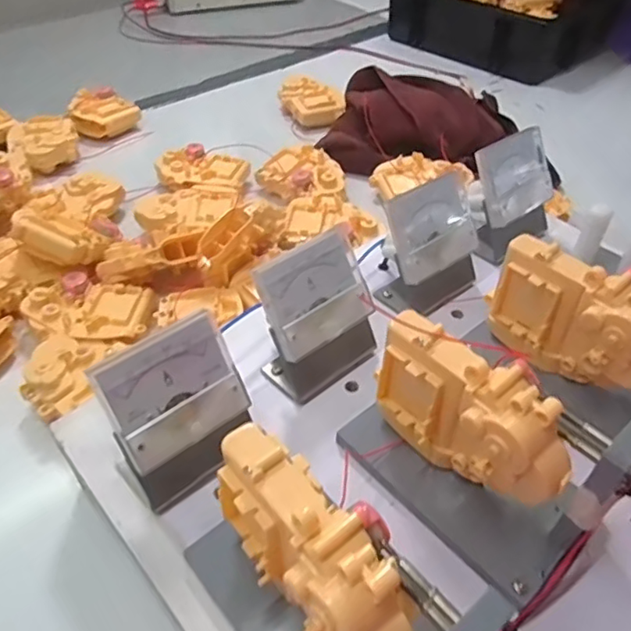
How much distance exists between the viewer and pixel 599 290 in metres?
0.291

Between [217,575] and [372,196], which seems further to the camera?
[372,196]

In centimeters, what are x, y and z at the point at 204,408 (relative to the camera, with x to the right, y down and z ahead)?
(-5.6, 4.7, 28.7)

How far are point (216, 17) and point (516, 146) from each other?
0.834 m

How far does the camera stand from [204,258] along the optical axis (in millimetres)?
451

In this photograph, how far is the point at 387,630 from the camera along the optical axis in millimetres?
189

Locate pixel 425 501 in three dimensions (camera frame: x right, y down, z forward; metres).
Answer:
(0.054, 0.092, 0.283)

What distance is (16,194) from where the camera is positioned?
53.7 centimetres

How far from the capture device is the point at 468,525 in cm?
27.5

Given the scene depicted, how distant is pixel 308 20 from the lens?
1.073 m

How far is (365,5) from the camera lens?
1061 mm

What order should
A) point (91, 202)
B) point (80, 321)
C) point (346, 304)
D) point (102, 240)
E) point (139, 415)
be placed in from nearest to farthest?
1. point (139, 415)
2. point (346, 304)
3. point (80, 321)
4. point (102, 240)
5. point (91, 202)

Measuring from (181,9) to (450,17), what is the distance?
0.485m

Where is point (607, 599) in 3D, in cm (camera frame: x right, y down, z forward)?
(13.2, 12.9, 25.8)

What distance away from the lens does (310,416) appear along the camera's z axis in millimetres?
330

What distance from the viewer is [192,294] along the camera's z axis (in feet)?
1.496

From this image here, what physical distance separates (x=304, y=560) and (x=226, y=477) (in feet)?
0.152

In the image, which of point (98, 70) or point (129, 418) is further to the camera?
point (98, 70)

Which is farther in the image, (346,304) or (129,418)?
(346,304)

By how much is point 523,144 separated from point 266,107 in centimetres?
45.7

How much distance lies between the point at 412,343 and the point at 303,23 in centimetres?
99.4

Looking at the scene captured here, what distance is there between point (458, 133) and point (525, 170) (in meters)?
0.217

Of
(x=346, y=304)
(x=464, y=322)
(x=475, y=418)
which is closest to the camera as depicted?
(x=475, y=418)
